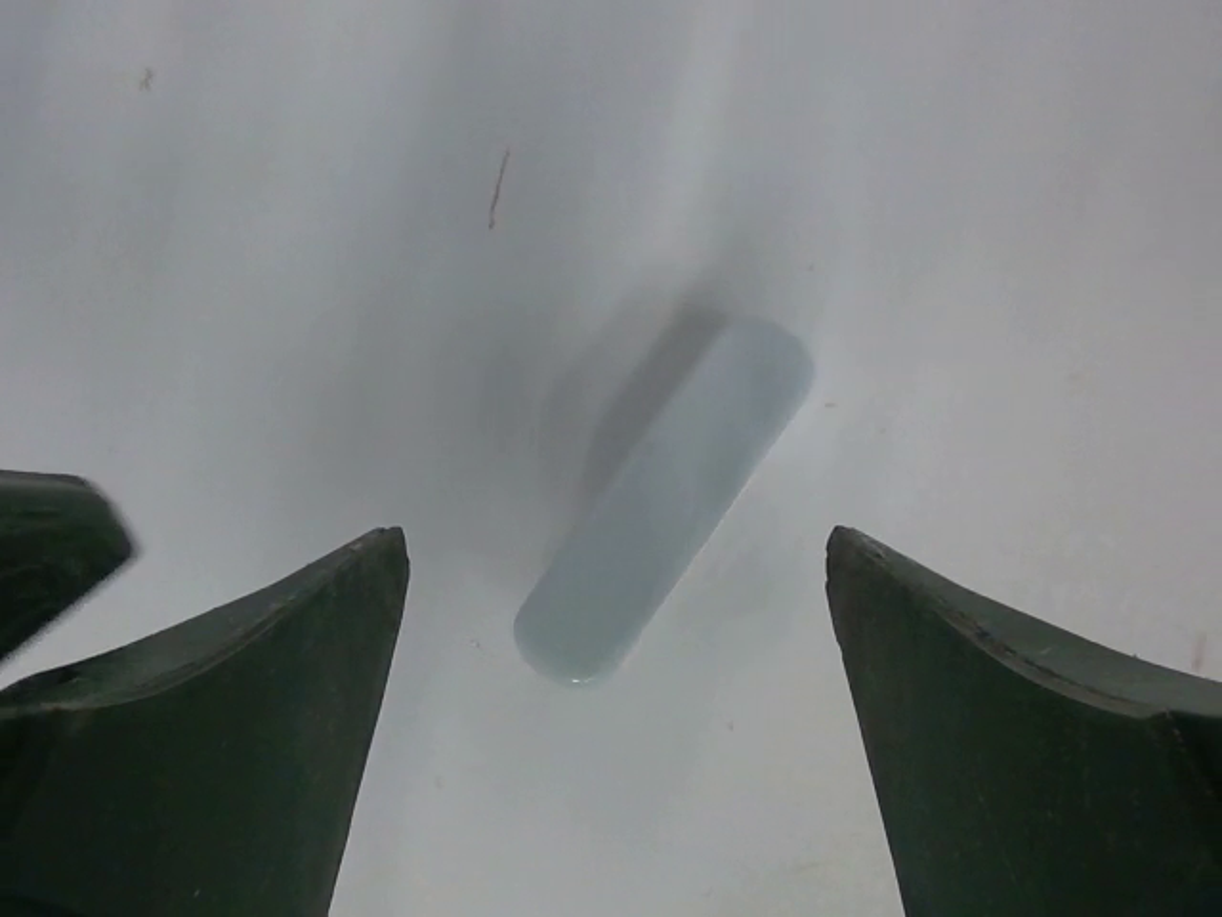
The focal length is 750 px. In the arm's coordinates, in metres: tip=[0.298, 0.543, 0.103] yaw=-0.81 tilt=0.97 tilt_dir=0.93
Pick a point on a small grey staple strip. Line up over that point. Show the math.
Small grey staple strip: at (625, 554)
Spot straight below the gripper: (671, 522)
Gap right in the image ≈ -0.014 m
Gap up in the image ≈ -0.010 m
Image right, in the arm's axes = (cos(yaw), sin(yaw)) = (cos(-0.81), sin(-0.81)) = (0.689, -0.724)
Image up, in the arm's axes = (-sin(yaw), cos(yaw)) = (0.724, 0.689)
Move = gap right × image right + gap up × image up = -0.014 × (0.689, -0.724) + (-0.010) × (0.724, 0.689) = (-0.017, 0.003) m
Target = tip + move = (0.298, 0.543) + (-0.017, 0.003) = (0.281, 0.546) m
Distance to move = √((-0.017)² + 0.003²) = 0.017 m
Already lined up (within 0.02 m)? 0.017 < 0.02, so yes
